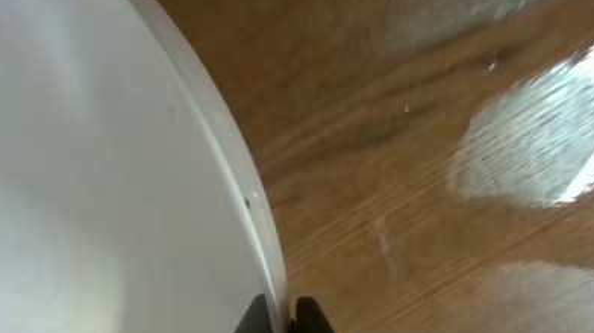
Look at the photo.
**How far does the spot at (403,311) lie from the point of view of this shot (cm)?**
Depth: 21.7 centimeters.

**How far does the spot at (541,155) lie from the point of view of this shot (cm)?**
Depth: 18.9 centimeters.

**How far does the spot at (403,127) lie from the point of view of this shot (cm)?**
Depth: 18.1 centimeters.

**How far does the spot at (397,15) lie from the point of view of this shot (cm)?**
Depth: 16.4 centimeters.

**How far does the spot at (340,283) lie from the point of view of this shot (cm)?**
Depth: 20.8 centimeters.

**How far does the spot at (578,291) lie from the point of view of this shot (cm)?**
Depth: 21.8 centimeters.

